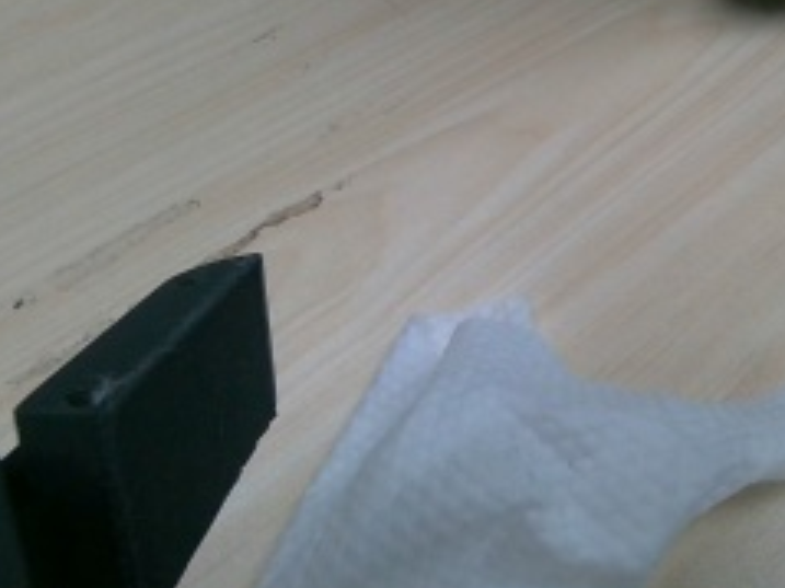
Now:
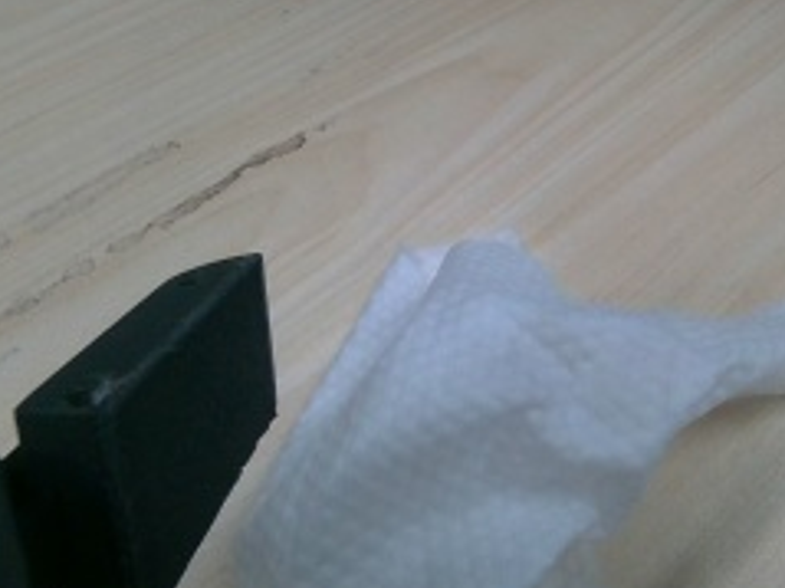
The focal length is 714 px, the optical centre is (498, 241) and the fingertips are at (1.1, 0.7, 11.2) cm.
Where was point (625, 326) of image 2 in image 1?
[627, 421]
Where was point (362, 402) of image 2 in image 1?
[364, 495]
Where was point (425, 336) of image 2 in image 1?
[427, 428]
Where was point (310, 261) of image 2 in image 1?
[323, 324]
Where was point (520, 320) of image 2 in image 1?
[521, 414]
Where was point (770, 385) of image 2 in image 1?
[776, 475]
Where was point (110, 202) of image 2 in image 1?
[132, 260]
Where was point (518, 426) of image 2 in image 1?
[516, 525]
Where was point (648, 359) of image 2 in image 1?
[649, 458]
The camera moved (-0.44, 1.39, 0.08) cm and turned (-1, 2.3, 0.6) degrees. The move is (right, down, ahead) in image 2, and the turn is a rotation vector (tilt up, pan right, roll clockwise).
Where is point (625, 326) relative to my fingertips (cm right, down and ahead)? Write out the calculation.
In image 1: (627, 421)
Lens distortion: small
With the camera's turn undone = (627, 421) rotated by (1, -2.3, -0.6) degrees = (599, 405)
Disparity in y = 405 - 326 = 79 px
Pixels from centre = 405 - 241 = 164 px
Depth = (focal length × move down - pixels from centre × move ahead) / disparity = (714 × 1.39 - 164 × 0.08) / 79 = (992.46 - 13.12) / 79 = 979.34 / 79 = 12.4 cm
Right of the camera = (x - centre x) × depth / focal length = (625 - 498) × 12.4 / 714 = 2.2 cm
Down from the camera = (y - centre y) × depth / focal length = (326 - 241) × 12.4 / 714 = 1.5 cm
Offset = (right, down, depth) - fingertips = (2.2, 1.5, 12.4) - (1.1, 0.7, 11.2) = (1.1, 0.8, 1.2) cm
Between the fingers? maybe
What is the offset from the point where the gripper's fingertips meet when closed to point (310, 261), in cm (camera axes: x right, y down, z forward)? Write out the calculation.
In image 1: (323, 324)
Lens distortion: small
With the camera's turn undone = (323, 324) rotated by (1, -2.3, -0.6) degrees = (293, 314)
Disparity in y = 314 - 261 = 53 px
Pixels from centre = 314 - 241 = 73 px
Depth = (focal length × move down - pixels from centre × move ahead) / disparity = (714 × 1.39 - 73 × 0.08) / 53 = (992.46 - 5.84) / 53 = 986.62 / 53 = 18.6 cm
Right of the camera = (x - centre x) × depth / focal length = (310 - 498) × 18.6 / 714 = -4.9 cm
Down from the camera = (y - centre y) × depth / focal length = (261 - 241) × 18.6 / 714 = 0.5 cm
Offset = (right, down, depth) - fingertips = (-4.9, 0.5, 18.6) - (1.1, 0.7, 11.2) = (-6.0, -0.2, 7.4) cm
Between the fingers? no
